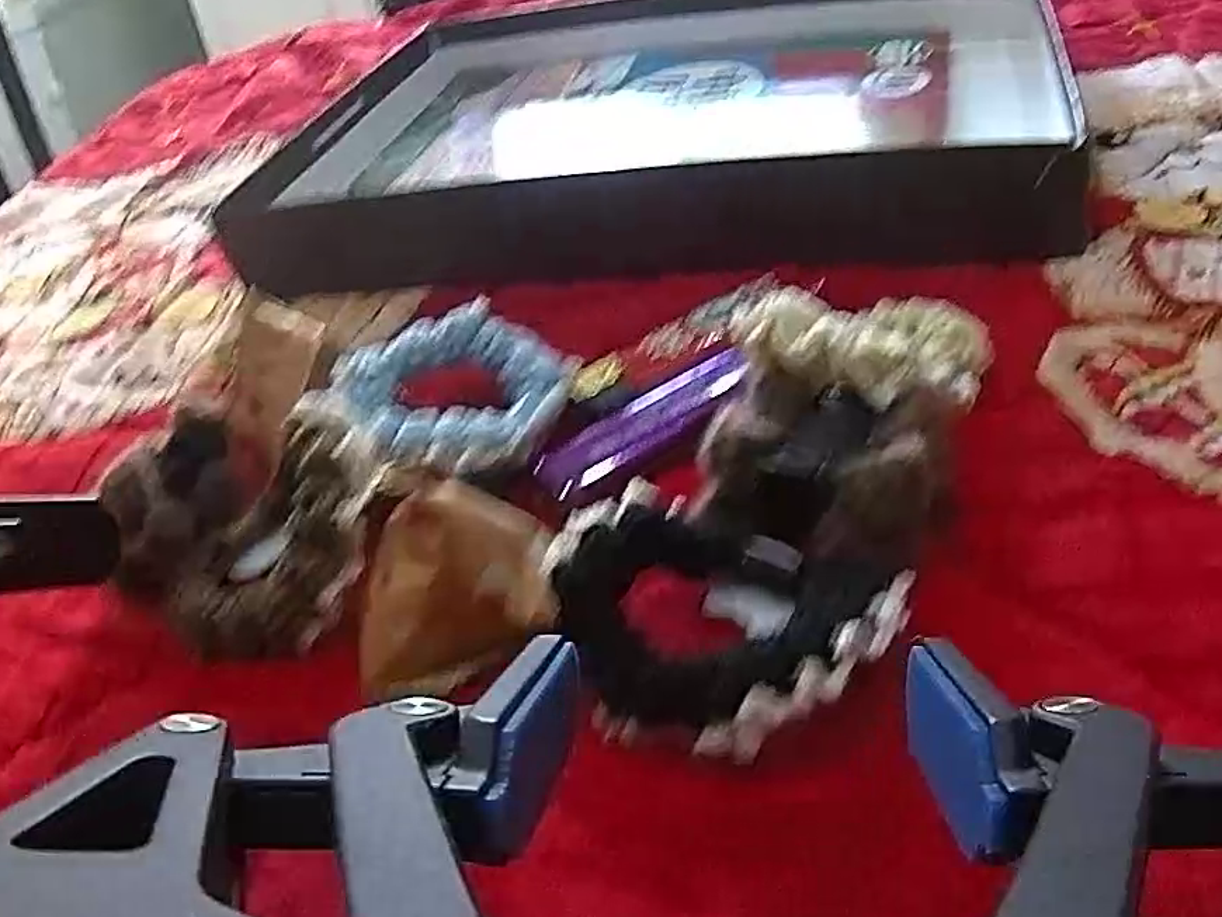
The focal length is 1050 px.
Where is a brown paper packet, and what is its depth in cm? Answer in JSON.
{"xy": [457, 587], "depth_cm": 21.2}
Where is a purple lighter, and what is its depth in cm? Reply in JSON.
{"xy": [628, 441], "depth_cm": 26.4}
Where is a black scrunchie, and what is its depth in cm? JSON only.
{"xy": [652, 688], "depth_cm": 19.1}
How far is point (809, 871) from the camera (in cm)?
16.9
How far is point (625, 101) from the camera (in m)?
0.463
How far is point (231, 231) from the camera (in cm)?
36.3
